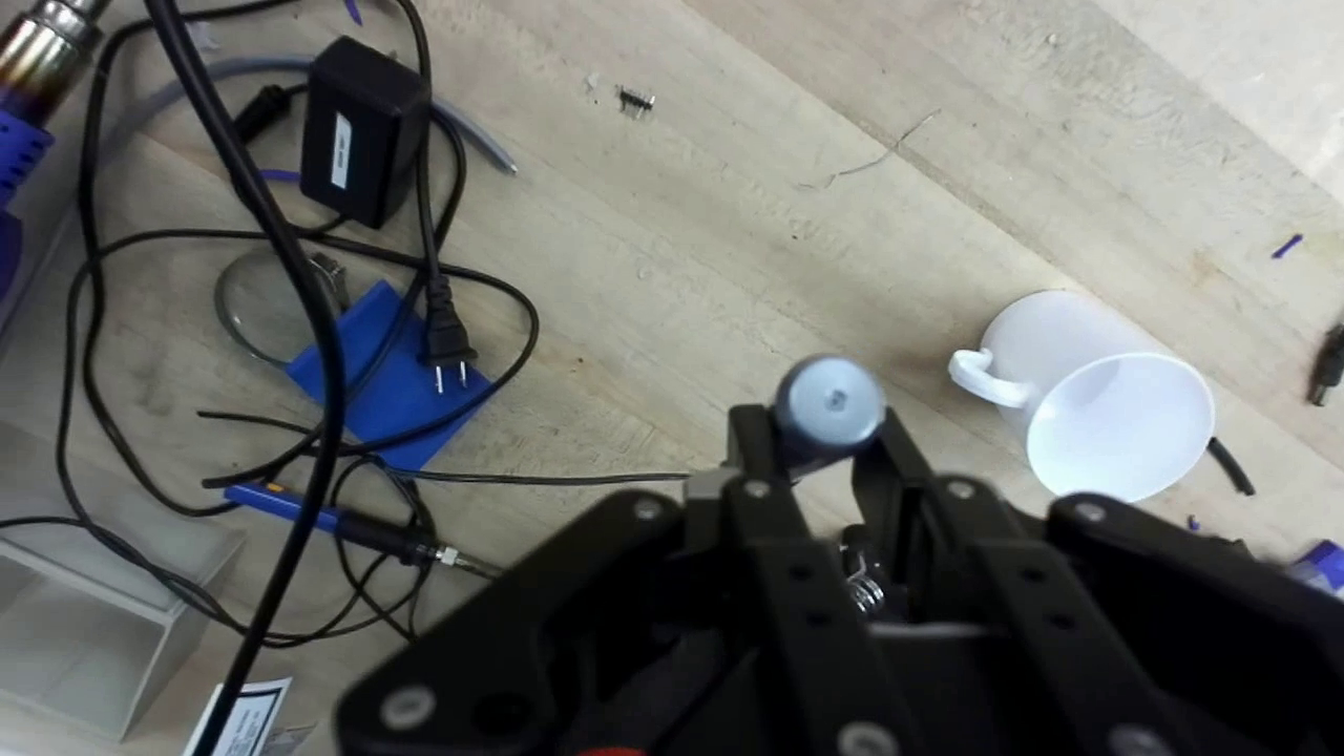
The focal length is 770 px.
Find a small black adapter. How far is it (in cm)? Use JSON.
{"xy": [365, 124], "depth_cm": 30.6}
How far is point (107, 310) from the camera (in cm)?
40.2
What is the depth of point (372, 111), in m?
0.302
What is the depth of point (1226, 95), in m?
0.332
